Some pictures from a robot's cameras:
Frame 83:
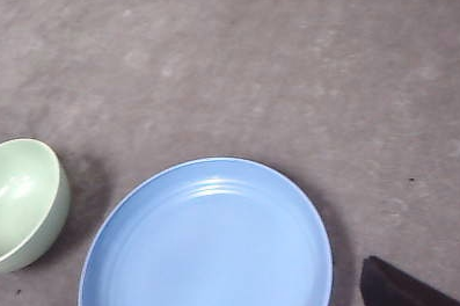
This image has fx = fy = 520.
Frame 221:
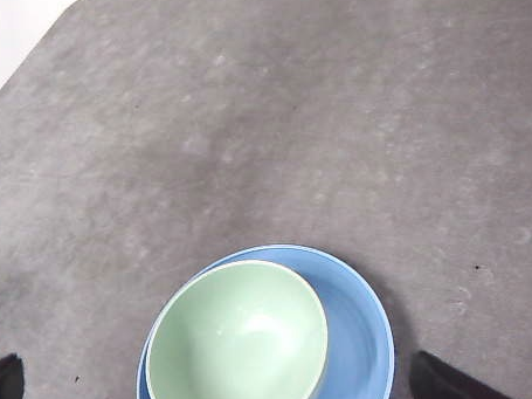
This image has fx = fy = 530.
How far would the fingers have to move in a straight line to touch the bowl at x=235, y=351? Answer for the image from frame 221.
30.9 cm
